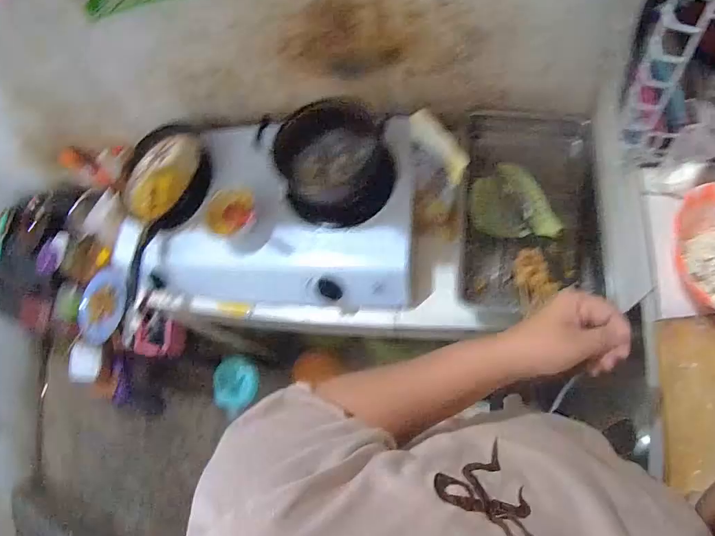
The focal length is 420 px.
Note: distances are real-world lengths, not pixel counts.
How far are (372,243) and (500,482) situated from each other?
55.8 cm

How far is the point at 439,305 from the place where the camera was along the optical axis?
74.8 centimetres

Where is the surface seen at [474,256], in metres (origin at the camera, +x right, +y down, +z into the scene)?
(0.215, -0.021, 0.757)

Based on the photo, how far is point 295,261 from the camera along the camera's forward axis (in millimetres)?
778

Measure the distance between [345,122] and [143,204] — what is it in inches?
19.77

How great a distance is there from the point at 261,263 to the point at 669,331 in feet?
2.25

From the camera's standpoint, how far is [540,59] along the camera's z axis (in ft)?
2.06

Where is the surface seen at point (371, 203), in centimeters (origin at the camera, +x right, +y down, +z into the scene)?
(2.4, -11.4, 74.3)

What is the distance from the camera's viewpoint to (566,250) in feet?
2.29

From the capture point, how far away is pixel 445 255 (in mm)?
759

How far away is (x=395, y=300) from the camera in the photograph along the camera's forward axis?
0.76m

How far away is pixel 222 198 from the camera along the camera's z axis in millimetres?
800

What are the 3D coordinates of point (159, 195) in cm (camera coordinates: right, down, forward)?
(-45.3, -14.9, 86.7)

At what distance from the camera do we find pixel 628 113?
0.46 metres

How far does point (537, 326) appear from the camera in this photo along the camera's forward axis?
0.30m

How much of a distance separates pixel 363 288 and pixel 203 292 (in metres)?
0.35

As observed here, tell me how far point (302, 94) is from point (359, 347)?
71.5 centimetres

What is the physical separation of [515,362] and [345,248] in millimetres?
477
